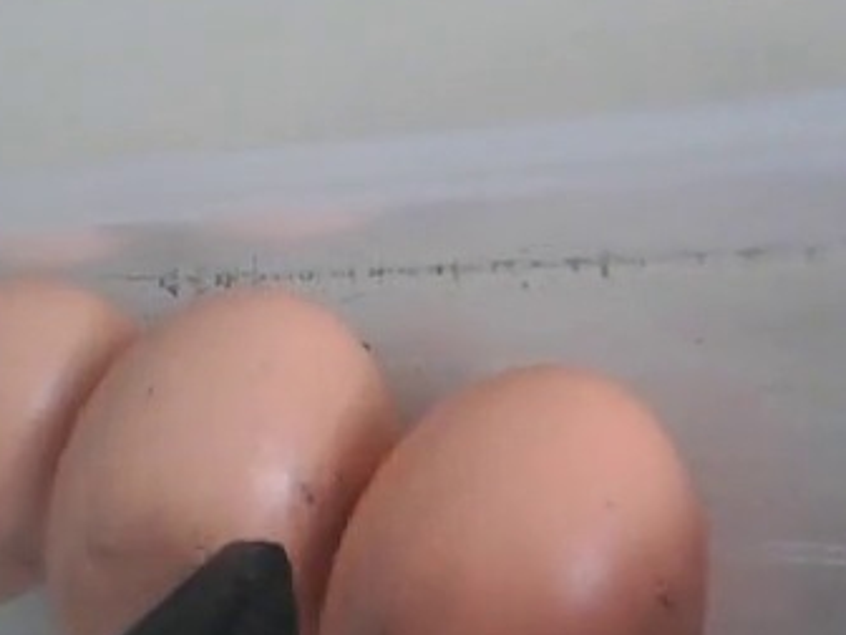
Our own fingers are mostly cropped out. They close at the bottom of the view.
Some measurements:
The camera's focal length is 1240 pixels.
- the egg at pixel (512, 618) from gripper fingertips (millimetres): 6
